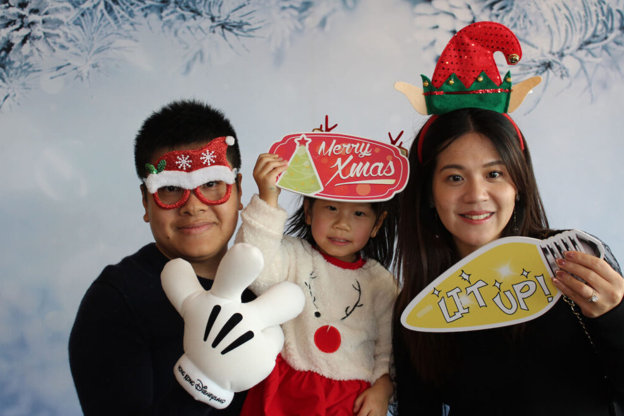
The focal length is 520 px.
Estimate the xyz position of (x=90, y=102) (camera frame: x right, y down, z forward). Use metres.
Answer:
(-0.99, -0.47, 2.30)

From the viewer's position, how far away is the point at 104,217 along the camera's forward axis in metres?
2.28

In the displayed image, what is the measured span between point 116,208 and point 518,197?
1.71 m

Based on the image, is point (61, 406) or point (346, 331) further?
point (61, 406)

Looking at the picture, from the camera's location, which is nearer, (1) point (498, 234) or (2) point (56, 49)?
(1) point (498, 234)

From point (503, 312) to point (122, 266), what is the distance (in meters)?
0.87

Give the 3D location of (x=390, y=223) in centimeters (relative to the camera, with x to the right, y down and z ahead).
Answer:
(24, 5, 158)

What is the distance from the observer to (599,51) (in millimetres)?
2554

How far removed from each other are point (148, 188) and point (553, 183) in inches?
80.4

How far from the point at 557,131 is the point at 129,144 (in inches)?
80.0

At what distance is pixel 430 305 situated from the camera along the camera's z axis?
1.17 m

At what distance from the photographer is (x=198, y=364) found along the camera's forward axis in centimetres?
97

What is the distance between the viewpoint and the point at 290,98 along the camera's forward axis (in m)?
2.42

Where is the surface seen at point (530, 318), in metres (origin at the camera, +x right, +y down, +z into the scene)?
(0.46, 0.23, 1.09)

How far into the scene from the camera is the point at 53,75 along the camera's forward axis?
7.51ft

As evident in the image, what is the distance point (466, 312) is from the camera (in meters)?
1.15

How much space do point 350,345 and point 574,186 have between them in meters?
1.76

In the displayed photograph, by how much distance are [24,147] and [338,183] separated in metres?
1.62

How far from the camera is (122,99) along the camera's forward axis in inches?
91.2

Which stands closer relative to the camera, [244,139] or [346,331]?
[346,331]

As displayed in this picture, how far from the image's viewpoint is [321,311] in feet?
4.45
